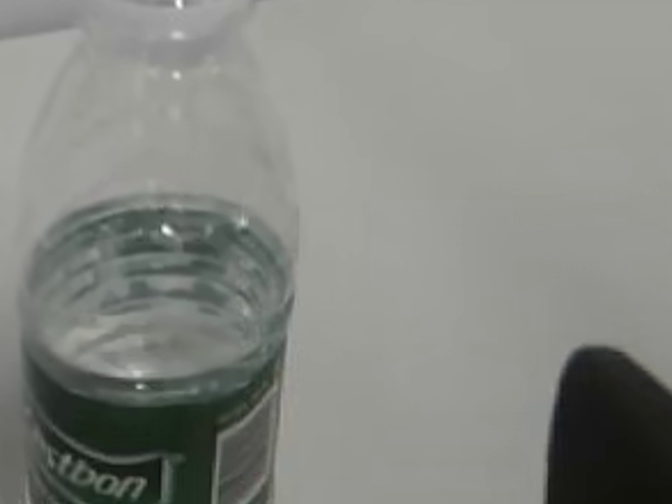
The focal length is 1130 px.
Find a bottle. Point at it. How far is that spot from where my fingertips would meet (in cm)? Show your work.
Where the fingertips would meet: pixel (259, 390), depth ≈ 12.0 cm
Bottle: pixel (157, 178), depth ≈ 21.2 cm
Ahead = object depth - fingertip depth = 21.2 - 12.0 = 9.2 cm
Right of the fingertips ≈ -1.7 cm
Down from the fingertips ≈ -1.6 cm
Distance = √(ahead² + right² + down²) = √(9.2² + (-1.7)² + (-1.6)²) = 9.5 cm
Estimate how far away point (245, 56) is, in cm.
49.5
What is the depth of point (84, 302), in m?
0.215
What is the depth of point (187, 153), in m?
0.212
